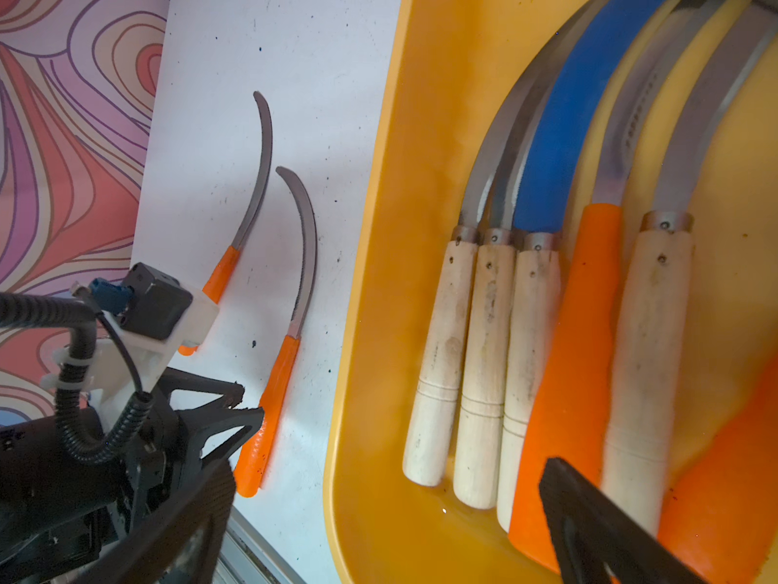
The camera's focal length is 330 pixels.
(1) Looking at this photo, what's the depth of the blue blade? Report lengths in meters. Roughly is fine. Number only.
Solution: 0.16
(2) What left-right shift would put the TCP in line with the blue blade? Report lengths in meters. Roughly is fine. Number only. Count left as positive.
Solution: -0.11
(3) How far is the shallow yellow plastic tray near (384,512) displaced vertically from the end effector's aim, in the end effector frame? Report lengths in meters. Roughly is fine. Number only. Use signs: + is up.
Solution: -0.09
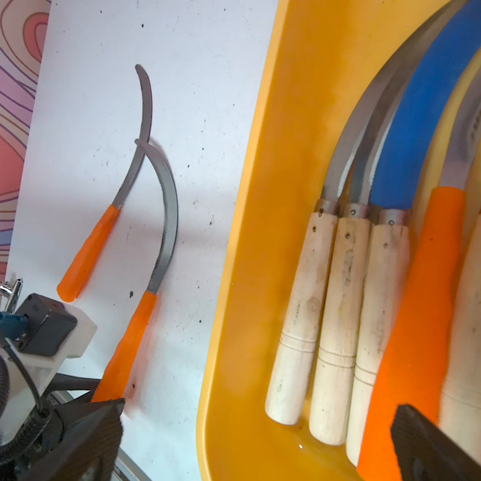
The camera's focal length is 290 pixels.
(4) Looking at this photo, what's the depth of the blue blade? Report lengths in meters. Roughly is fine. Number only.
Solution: 0.16
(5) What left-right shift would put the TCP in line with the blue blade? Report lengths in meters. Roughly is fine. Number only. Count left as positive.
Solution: -0.12
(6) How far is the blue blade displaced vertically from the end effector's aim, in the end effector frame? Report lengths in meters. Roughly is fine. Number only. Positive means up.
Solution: 0.13
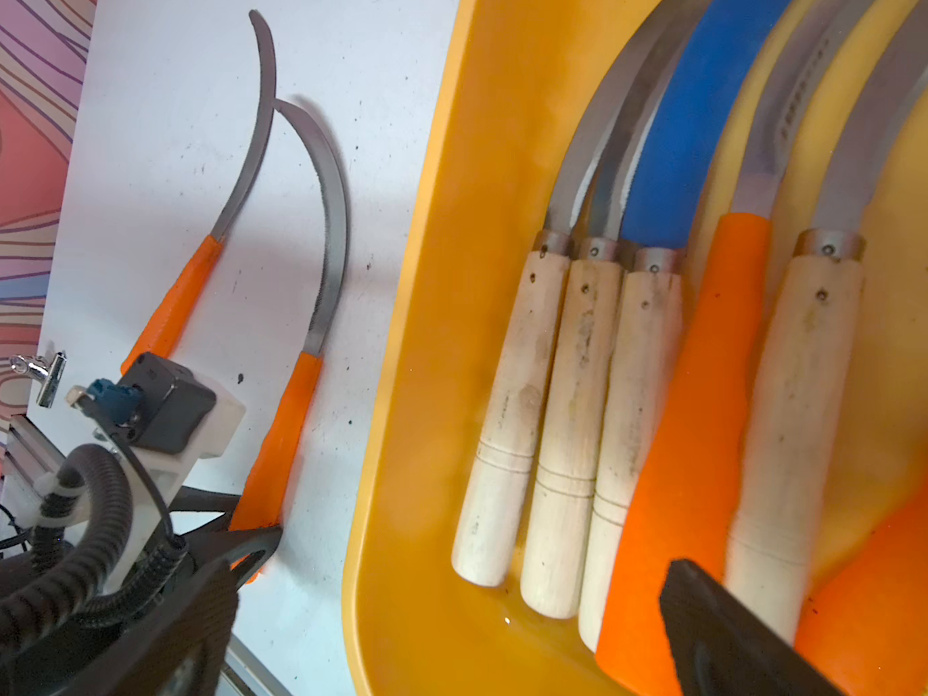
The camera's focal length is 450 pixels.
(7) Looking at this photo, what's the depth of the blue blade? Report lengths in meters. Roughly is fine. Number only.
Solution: 0.17
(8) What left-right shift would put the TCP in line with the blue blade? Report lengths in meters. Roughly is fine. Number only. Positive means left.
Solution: -0.11
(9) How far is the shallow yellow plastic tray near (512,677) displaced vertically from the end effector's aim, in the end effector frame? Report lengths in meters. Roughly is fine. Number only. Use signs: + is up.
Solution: -0.10
